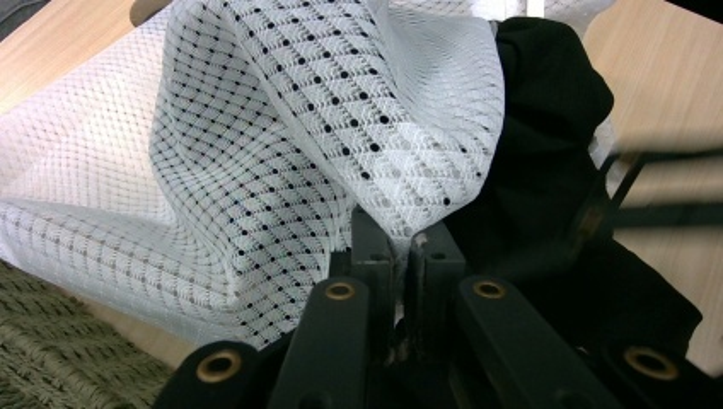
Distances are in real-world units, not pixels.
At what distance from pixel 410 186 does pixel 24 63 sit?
1.222ft

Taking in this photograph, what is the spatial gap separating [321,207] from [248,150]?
4.4 cm

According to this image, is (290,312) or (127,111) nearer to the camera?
(290,312)

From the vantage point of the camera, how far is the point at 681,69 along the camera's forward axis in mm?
299

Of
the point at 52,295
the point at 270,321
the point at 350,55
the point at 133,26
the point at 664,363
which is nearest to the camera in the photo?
the point at 664,363

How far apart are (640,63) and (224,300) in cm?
35.8

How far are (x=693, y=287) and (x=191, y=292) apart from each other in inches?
11.92

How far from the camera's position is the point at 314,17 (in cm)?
10.0

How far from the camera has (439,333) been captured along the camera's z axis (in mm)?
76

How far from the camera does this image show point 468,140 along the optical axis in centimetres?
10.4

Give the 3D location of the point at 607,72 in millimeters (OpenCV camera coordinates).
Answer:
(202, -107, 298)

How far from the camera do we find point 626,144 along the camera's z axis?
0.275m

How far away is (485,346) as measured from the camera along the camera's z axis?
5.7 centimetres

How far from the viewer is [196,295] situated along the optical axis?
0.462 feet

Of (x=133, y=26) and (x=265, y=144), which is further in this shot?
(x=133, y=26)

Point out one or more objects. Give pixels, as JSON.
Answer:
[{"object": "white mesh bag", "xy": [280, 145]}]

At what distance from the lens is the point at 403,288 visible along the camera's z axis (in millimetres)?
88

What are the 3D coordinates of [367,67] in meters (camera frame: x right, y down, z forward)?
(0.002, -0.036, 0.098)
